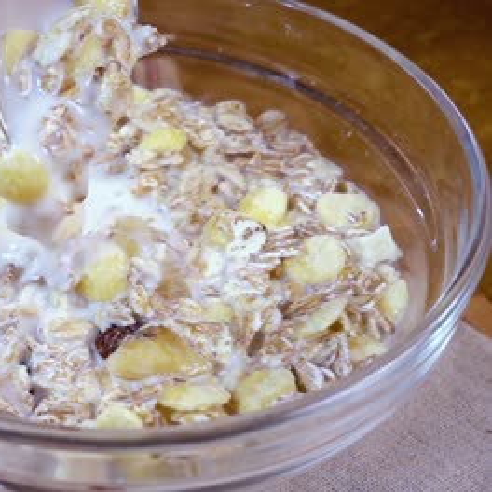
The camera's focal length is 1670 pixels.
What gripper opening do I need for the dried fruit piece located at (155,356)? About 10 millimetres across.
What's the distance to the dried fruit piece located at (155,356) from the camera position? Estimated at 361 millimetres.
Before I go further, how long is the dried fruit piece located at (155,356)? It's 21 millimetres long.
